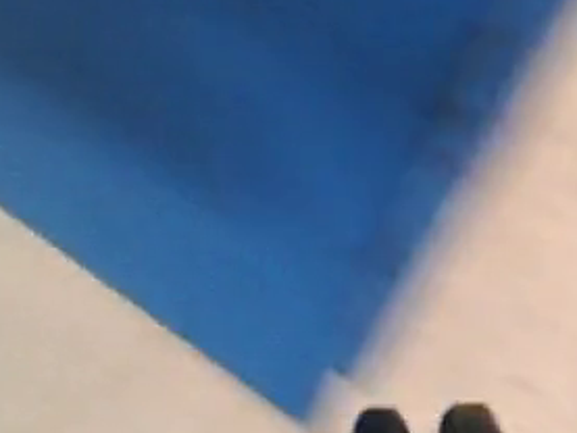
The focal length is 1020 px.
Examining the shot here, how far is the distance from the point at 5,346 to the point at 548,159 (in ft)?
0.473

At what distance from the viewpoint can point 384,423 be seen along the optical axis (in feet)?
0.360

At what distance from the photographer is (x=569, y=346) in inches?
9.50

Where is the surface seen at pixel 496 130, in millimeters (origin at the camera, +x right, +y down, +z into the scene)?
(53, -22, 257)

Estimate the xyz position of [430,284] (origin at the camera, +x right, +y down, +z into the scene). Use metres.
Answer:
(0.035, 0.017, 0.252)

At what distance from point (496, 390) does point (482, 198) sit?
0.048 metres

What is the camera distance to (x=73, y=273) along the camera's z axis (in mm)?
272

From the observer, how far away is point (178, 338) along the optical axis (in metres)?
0.262

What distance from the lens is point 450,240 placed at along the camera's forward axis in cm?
25.3

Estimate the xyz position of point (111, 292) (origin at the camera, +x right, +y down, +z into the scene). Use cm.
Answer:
(-4.4, 1.9, 26.8)

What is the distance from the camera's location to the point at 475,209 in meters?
0.254

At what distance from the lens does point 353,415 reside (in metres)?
0.249

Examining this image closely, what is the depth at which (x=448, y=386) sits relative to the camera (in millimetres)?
245

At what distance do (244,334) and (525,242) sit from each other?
0.237ft

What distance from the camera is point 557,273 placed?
9.68 inches
